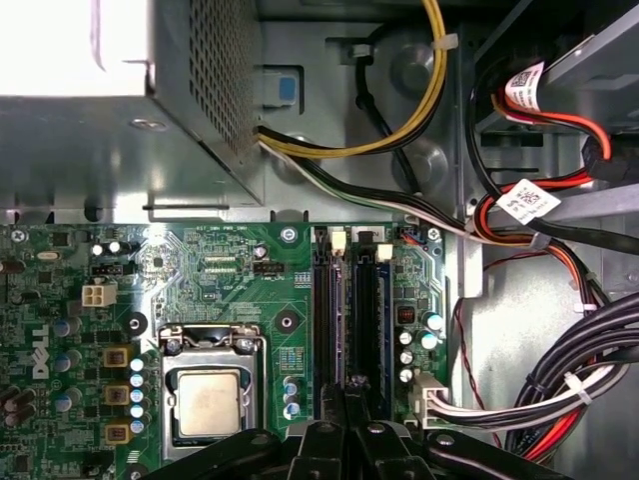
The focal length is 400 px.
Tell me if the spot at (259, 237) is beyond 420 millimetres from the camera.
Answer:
No.
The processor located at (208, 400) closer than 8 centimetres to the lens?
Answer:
No.
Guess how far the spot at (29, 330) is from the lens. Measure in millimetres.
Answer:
Roughly 193 millimetres.
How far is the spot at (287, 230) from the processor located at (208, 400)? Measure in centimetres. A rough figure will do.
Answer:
Roughly 9 centimetres.
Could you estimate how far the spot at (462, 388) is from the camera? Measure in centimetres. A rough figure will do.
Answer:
Roughly 21 centimetres.
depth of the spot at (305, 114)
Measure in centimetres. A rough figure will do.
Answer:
Roughly 21 centimetres.
